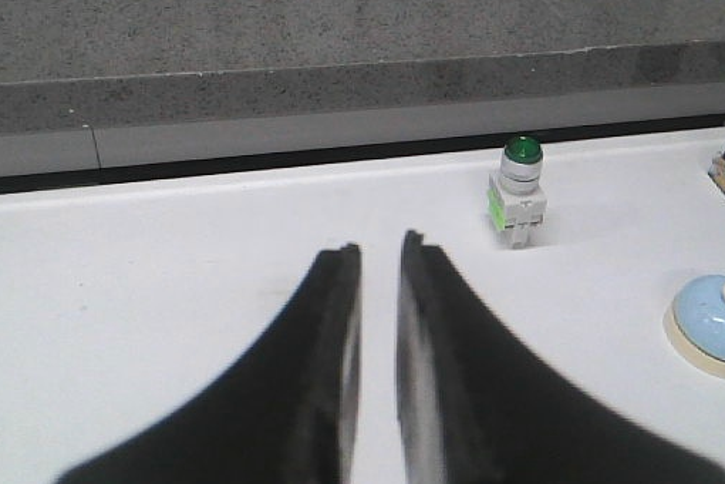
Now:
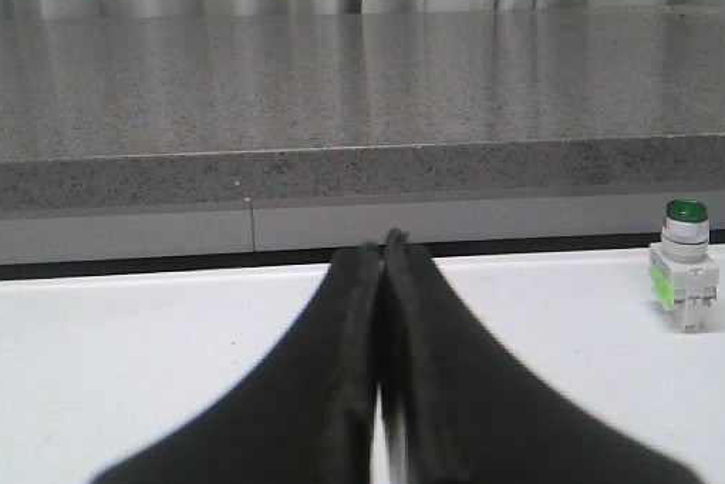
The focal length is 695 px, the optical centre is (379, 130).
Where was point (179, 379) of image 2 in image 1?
[26, 333]
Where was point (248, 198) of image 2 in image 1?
[85, 124]
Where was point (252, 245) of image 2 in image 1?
[97, 162]
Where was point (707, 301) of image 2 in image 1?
[534, 224]
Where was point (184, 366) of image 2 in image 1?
[30, 317]
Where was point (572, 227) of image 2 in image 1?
[424, 134]
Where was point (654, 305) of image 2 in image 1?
[488, 218]
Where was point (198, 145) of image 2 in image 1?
[21, 69]
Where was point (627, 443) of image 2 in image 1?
on the gripper
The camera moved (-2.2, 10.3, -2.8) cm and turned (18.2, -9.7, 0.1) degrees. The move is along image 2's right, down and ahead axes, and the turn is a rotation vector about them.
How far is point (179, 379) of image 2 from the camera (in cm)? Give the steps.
In image 1: (26, 333)
Lens distortion: small
Corrected for the turn = (26, 333) rotated by (-18.2, 9.7, -0.1) degrees = (123, 581)
Disparity in y = 581 - 379 = 202 px
Pixels from centre = 581 - 130 = 451 px
Depth = (focal length · move down - pixels from centre · move ahead) / disparity = (695 · 10.3 - 451 · (-2.8)) / 202 = (7158.5 - (-1262.8)) / 202 = 8421.3 / 202 = 41.7 cm
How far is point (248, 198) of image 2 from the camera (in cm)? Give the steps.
In image 1: (85, 124)
Lens distortion: small
Corrected for the turn = (85, 124) rotated by (-18.2, 9.7, -0.1) degrees = (206, 347)
Disparity in y = 347 - 198 = 149 px
Pixels from centre = 347 - 130 = 217 px
Depth = (focal length · move down - pixels from centre · move ahead) / disparity = (695 · 10.3 - 217 · (-2.8)) / 149 = (7158.5 - (-607.6)) / 149 = 7766.1 / 149 = 52.1 cm
